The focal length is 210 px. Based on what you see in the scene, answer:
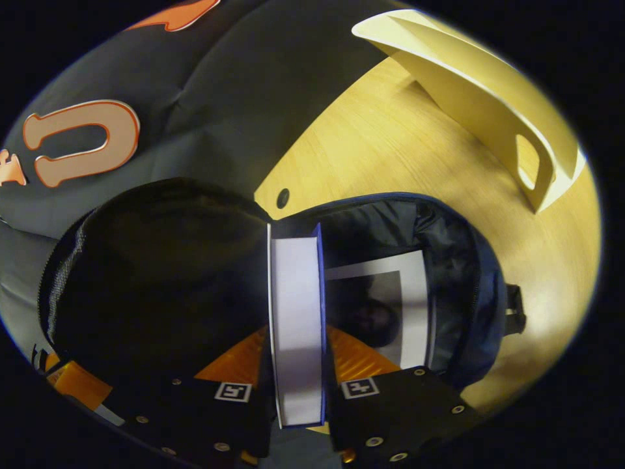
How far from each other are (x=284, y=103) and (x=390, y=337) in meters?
0.515

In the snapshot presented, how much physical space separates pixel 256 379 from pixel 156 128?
1.589ft

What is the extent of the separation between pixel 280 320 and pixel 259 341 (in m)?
0.027

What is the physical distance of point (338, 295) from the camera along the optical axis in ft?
0.867

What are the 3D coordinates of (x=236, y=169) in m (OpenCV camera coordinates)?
(-0.203, -0.206, 0.520)

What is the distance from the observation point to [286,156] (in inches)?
20.96

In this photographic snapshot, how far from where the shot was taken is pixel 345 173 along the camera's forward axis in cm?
36.3

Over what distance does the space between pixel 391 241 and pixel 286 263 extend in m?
0.152

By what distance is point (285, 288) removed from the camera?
0.124m

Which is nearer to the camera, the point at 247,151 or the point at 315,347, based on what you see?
the point at 315,347

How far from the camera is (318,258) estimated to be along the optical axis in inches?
5.27

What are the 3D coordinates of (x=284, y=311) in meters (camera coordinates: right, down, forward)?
(-0.016, 0.053, 0.119)

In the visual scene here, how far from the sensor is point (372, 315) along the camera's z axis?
233mm

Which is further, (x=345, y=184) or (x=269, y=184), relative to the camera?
(x=269, y=184)

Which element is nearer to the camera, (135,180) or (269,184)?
(135,180)

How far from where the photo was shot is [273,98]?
351 millimetres

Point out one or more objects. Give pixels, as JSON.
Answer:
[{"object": "white bookshelf", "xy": [474, 92]}]

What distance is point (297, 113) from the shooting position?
0.416 meters
